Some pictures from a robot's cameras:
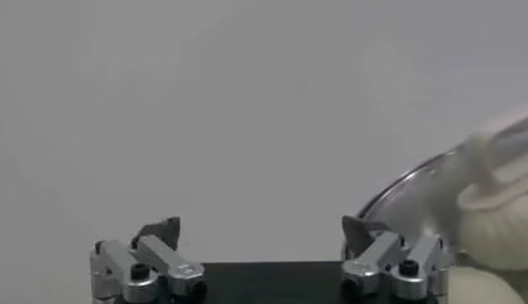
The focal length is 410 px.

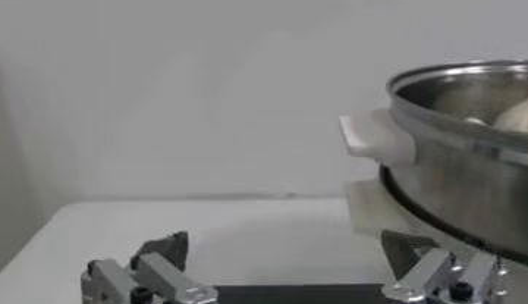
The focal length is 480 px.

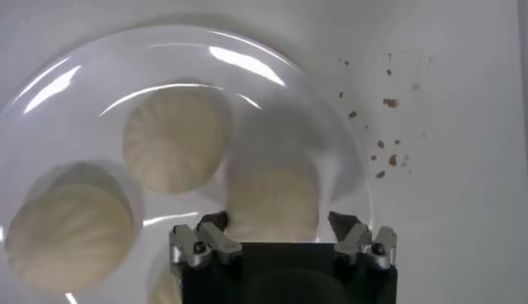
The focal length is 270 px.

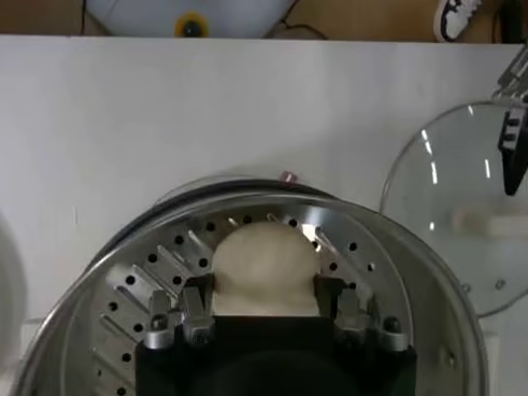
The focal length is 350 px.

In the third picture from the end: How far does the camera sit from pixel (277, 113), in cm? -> 67.1 cm.
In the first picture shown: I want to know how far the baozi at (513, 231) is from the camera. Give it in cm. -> 33.1 cm.
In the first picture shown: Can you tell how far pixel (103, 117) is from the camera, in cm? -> 55.0 cm.
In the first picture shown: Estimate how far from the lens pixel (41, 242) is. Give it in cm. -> 57.1 cm.
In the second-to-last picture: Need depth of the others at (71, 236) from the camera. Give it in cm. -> 18.7 cm.
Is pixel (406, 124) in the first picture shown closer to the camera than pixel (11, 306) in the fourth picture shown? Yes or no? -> No.
